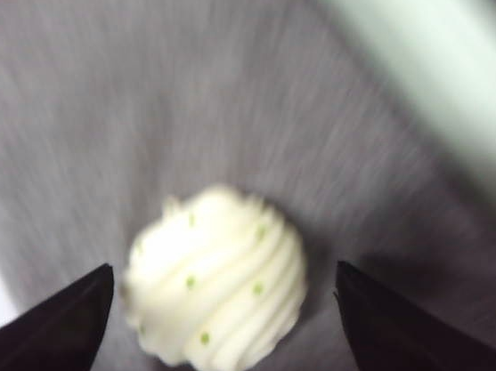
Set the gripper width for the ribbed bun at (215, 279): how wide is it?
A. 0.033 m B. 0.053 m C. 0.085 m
B
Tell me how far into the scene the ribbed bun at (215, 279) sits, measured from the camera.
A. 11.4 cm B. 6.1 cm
A
